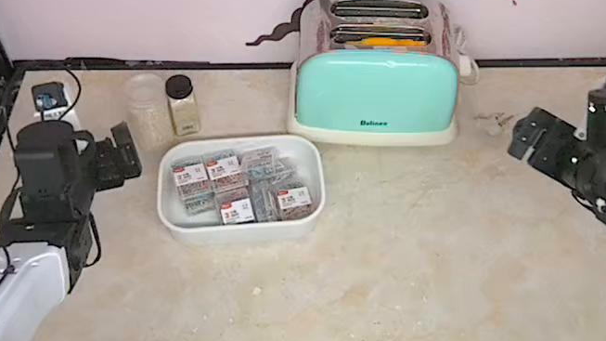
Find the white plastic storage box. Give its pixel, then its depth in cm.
(234, 189), 101.4 cm
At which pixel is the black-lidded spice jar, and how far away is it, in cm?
(184, 120), 109.8 cm
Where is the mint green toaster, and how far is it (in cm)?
(378, 67), 99.5 cm
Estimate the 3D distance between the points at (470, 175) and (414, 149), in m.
0.100
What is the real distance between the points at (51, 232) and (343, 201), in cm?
51.5
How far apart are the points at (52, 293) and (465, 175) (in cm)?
68.6
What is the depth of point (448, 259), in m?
0.989
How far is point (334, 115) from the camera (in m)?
1.082
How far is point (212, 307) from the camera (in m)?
0.947
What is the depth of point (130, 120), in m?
1.078
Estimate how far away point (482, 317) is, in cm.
92.8
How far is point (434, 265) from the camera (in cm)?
98.1
